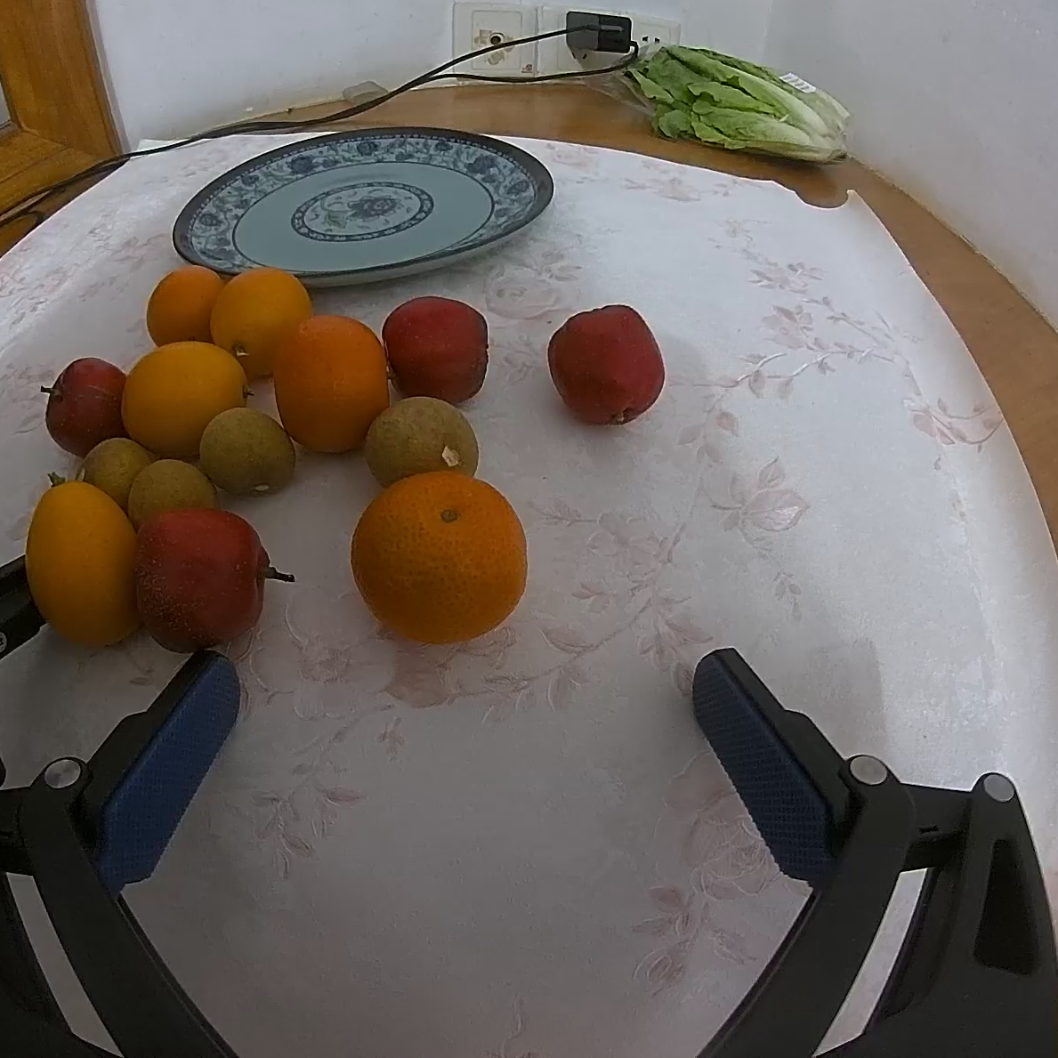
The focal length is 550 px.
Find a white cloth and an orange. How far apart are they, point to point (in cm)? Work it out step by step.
White cloth: pixel (499, 847), depth ≈ 9.4 cm
Orange: pixel (440, 545), depth ≈ 9.9 cm
Offset across the image ≈ 6.2 cm
Depth offset = 9.9 - 9.4 = 0.5 cm
Total distance = √(offset across the image² + depth offset²) = √(6.2² + 0.5²) = 6.2 cm
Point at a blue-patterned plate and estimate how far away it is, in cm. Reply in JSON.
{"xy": [395, 200], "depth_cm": 23.6}
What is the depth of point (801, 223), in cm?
24.9
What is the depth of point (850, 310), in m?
0.194
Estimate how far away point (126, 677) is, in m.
0.111
